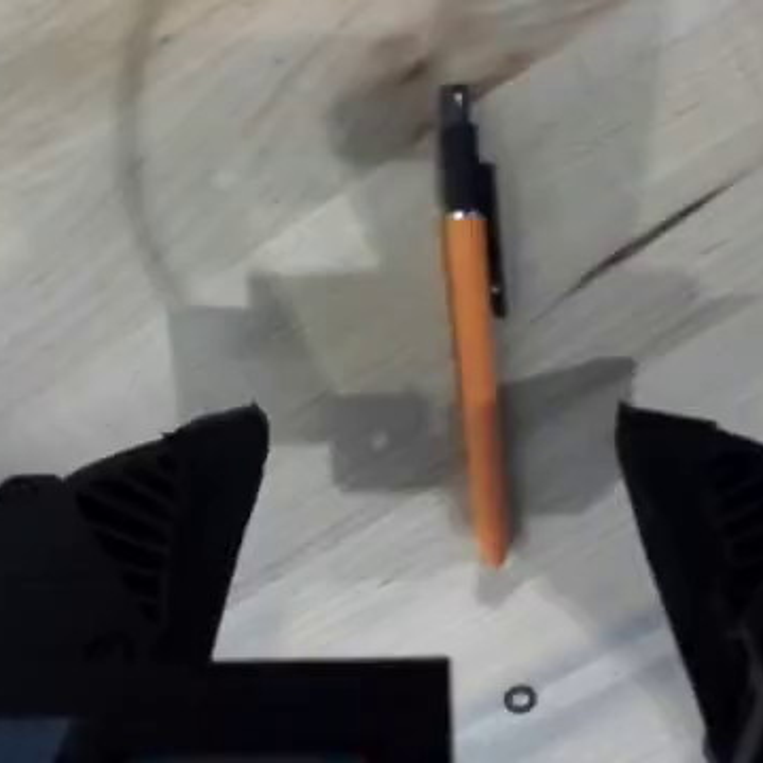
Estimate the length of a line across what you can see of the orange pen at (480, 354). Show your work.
True size ≈ 14.3 cm
Endpoints: (456, 85), (500, 564)
Size in the image = √((500 − 456)² + (564 − 85)²) = 481 px
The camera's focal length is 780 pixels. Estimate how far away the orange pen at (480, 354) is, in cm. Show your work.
Depth = focal length × true size ÷ size in the image = 780 × 14.3 ÷ 481 = 23.2 cm
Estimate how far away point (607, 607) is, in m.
0.262
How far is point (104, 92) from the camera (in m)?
0.205
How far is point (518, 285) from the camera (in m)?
0.224
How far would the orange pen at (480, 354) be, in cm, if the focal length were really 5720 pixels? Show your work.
Depth = focal length × true size ÷ size in the image = 5720 × 14.3 ÷ 481 = 170.1 cm
